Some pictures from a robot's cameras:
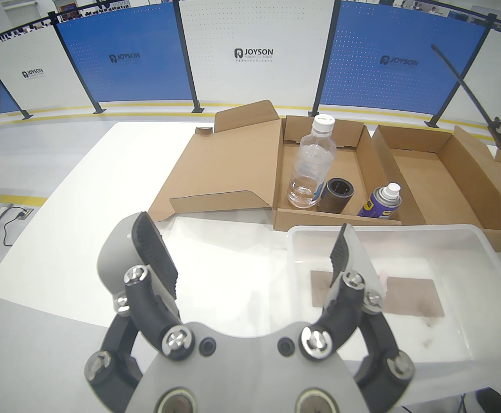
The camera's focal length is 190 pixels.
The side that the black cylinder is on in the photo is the right.
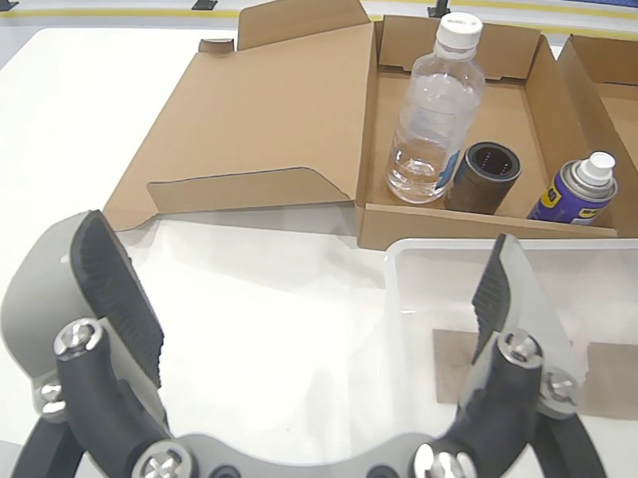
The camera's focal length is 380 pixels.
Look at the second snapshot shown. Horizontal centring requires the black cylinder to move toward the left.
